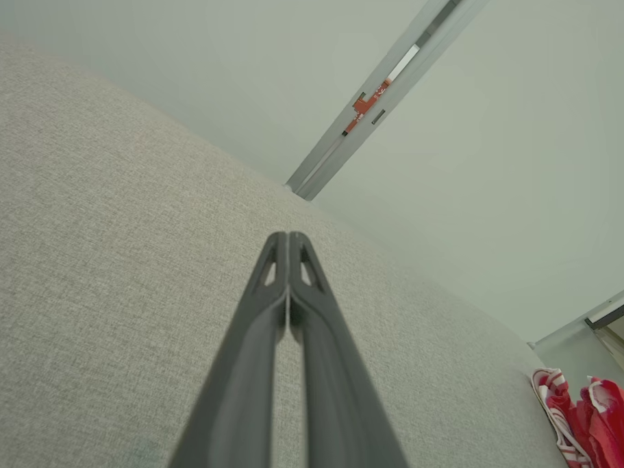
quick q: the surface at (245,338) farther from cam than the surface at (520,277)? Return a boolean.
false

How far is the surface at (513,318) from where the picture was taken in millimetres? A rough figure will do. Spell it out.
one thousand ninety-seven millimetres

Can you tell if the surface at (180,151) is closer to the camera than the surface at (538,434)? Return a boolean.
true

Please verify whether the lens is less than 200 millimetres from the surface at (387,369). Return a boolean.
false

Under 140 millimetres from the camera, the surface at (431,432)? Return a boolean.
false

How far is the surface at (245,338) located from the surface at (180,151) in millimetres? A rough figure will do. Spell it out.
three hundred twenty-seven millimetres

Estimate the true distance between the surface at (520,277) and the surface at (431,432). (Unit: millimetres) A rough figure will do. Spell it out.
eight hundred fifty-five millimetres

